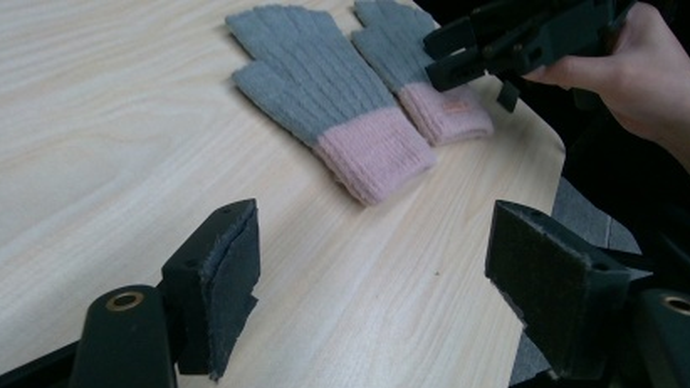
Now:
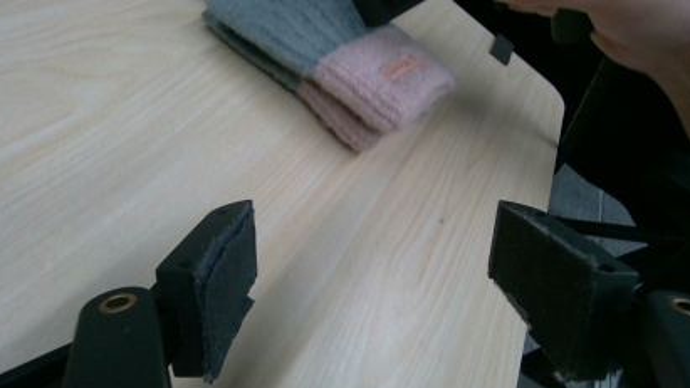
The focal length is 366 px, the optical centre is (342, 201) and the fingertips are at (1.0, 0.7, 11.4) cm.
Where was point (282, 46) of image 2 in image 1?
[292, 119]
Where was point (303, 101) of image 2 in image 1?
[318, 158]
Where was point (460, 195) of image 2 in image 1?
[456, 248]
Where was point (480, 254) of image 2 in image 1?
[471, 306]
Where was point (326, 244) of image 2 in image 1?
[330, 297]
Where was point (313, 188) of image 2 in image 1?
[320, 244]
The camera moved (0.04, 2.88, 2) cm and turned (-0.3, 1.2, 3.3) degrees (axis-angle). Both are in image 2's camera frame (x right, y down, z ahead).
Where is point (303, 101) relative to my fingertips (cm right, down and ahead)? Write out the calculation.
In image 1: (318, 158)
Lens distortion: small
Without the rotation = (318, 158) rotated by (0.3, -1.2, -3.3) degrees = (308, 158)
Disparity in y = 158 − 101 = 57 px
Pixels from centre = 158 − 201 = -43 px
Depth = (focal length × move down − pixels from centre × move ahead) ÷ disparity = (366 × 2.88 − (-43) × 2) ÷ 57 = (1054.08 − (-86)) ÷ 57 = 1140.08 ÷ 57 = 20.0 cm
Right of the camera = (x − centre x) × depth ÷ focal length = (303 − 342) × 20.0 ÷ 366 = -2.1 cm
Down from the camera = (y − centre y) × depth ÷ focal length = (101 − 201) × 20.0 ÷ 366 = -5.5 cm
Offset = (right, down, depth) − fingertips = (-2.1, -5.5, 20.0) − (1.0, 0.7, 11.4) = (-3.1, -6.2, 8.6) cm
Between the fingers? no
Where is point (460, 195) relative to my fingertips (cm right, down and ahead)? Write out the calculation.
In image 1: (456, 248)
Lens distortion: small
Without the rotation = (456, 248) rotated by (0.3, -1.2, -3.3) degrees = (450, 239)
Disparity in y = 239 − 195 = 44 px
Pixels from centre = 239 − 201 = 38 px
Depth = (focal length × move down − pixels from centre × move ahead) ÷ disparity = (366 × 2.88 − 38 × 2) ÷ 44 = (1054.08 − 76) ÷ 44 = 978.08 ÷ 44 = 22.2 cm
Right of the camera = (x − centre x) × depth ÷ focal length = (460 − 342) × 22.2 ÷ 366 = 7.2 cm
Down from the camera = (y − centre y) × depth ÷ focal length = (195 − 201) × 22.2 ÷ 366 = -0.4 cm
Offset = (right, down, depth) − fingertips = (7.2, -0.4, 22.2) − (1.0, 0.7, 11.4) = (6.2, -1.1, 10.8) cm
Between the fingers? no
